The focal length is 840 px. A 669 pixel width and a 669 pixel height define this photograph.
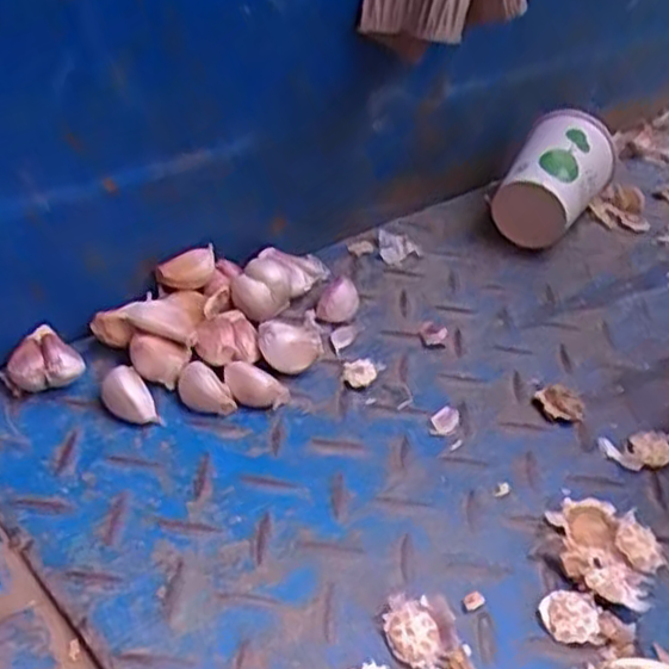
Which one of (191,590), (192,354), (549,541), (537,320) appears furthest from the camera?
(537,320)

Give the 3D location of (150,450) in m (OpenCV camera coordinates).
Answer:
(-0.086, 0.054, 0.394)

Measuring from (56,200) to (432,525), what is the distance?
225 mm

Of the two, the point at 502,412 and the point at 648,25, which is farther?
the point at 648,25

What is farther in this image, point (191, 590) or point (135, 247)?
point (135, 247)

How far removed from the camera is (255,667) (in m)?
0.32

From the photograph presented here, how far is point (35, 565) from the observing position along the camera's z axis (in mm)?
337

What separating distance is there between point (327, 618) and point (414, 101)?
31.4 centimetres

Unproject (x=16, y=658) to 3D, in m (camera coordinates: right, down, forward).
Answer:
(-0.117, 0.119, 0.306)

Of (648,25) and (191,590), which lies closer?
(191,590)

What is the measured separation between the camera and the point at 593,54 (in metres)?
0.64

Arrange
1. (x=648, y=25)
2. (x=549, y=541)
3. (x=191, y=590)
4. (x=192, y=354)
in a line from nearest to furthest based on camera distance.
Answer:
(x=191, y=590)
(x=549, y=541)
(x=192, y=354)
(x=648, y=25)

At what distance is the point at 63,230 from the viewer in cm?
39.2

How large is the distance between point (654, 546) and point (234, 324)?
9.05 inches

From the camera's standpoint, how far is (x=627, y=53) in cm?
68.3

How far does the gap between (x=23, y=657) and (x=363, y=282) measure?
29.6 cm

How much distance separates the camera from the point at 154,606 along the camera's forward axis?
329 mm

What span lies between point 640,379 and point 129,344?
28.6 centimetres

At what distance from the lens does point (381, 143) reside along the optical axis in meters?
0.52

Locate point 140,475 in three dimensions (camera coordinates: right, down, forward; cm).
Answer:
(-8.8, 6.4, 38.1)

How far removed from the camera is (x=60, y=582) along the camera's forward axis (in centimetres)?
33.1

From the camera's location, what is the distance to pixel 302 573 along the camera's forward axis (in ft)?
1.16

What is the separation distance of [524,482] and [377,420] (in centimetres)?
7.8
